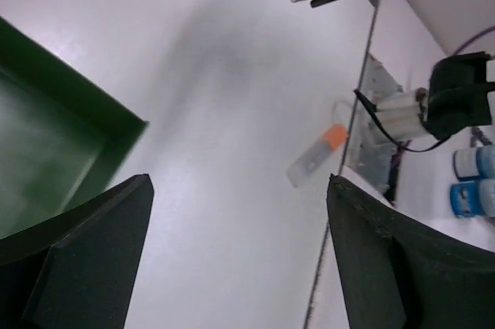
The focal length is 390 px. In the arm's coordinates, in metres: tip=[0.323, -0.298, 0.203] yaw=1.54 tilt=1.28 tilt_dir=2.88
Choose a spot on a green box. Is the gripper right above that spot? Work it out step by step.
Green box: at (30, 140)
Spot straight below the gripper: (86, 228)
Offset right in the image ≈ -0.048 m
Offset up in the image ≈ 0.059 m
Image right, in the arm's axes = (cos(yaw), sin(yaw)) = (cos(1.54), sin(1.54)) = (0.031, 1.000)
Image up, in the arm's axes = (-sin(yaw), cos(yaw)) = (-1.000, 0.031)
Move = offset right × image right + offset up × image up = -0.048 × (0.031, 1.000) + 0.059 × (-1.000, 0.031) = (-0.060, -0.046) m
Goal = tip + move = (0.323, -0.298) + (-0.060, -0.046) = (0.263, -0.344) m
Distance to move = √((-0.060)² + (-0.046)²) = 0.076 m
Lined up (within 0.02 m)? 0.076 ≥ 0.02, so no
